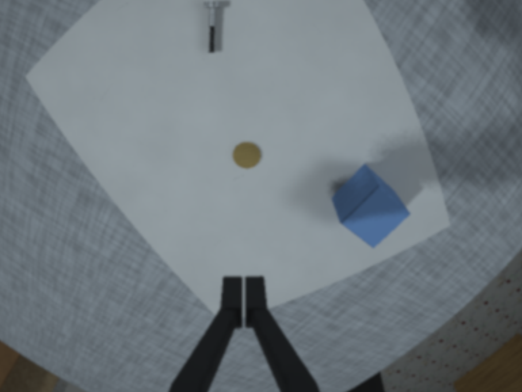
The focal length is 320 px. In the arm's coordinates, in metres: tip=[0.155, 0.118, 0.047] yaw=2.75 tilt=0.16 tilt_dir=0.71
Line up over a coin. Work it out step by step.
Coin: at (246, 155)
Going straight down, the gripper lands at: (252, 193)
Error right in the image ≈ -0.005 m
Error up in the image ≈ 0.035 m
Image right, in the arm's axes = (cos(yaw), sin(yaw)) = (cos(2.75), sin(2.75)) = (-0.924, 0.382)
Image up, in the arm's axes = (-sin(yaw), cos(yaw)) = (-0.382, -0.924)
Move = error right × image right + error up × image up = -0.005 × (-0.924, 0.382) + 0.035 × (-0.382, -0.924) = (-0.009, -0.034) m
Target = tip + move = (0.155, 0.118) + (-0.009, -0.034) = (0.146, 0.084) m
Distance to move = √((-0.009)² + (-0.034)²) = 0.035 m
Already lined up (within 0.02 m)? 0.035 ≥ 0.02, so no
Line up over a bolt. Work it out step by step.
Bolt: at (212, 21)
Going straight down, the gripper lands at: (252, 193)
Error right in the image ≈ -0.026 m
Error up in the image ≈ 0.135 m
Image right, in the arm's axes = (cos(yaw), sin(yaw)) = (cos(2.75), sin(2.75)) = (-0.924, 0.382)
Image up, in the arm's axes = (-sin(yaw), cos(yaw)) = (-0.382, -0.924)
Move = error right × image right + error up × image up = -0.026 × (-0.924, 0.382) + 0.135 × (-0.382, -0.924) = (-0.028, -0.135) m
Target = tip + move = (0.155, 0.118) + (-0.028, -0.135) = (0.127, -0.017) m
Distance to move = √((-0.028)² + (-0.135)²) = 0.138 m
Already lined up (within 0.02 m)? 0.138 ≥ 0.02, so no
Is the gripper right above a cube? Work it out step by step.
Cube: at (369, 206)
Going straight down, the gripper lands at: (252, 193)
Error right in the image ≈ 0.086 m
Error up in the image ≈ 0.013 m, ignoring height (the point only appears below the landing spot because of the viewpoint)
Image right, in the arm's axes = (cos(yaw), sin(yaw)) = (cos(2.75), sin(2.75)) = (-0.924, 0.382)
Image up, in the arm's axes = (-sin(yaw), cos(yaw)) = (-0.382, -0.924)
Move = error right × image right + error up × image up = 0.086 × (-0.924, 0.382) + 0.013 × (-0.382, -0.924) = (-0.084, 0.021) m
Target = tip + move = (0.155, 0.118) + (-0.084, 0.021) = (0.071, 0.139) m
Distance to move = √((-0.084)² + 0.021²) = 0.087 m
Lined up (within 0.02 m)? 0.087 ≥ 0.02, so no
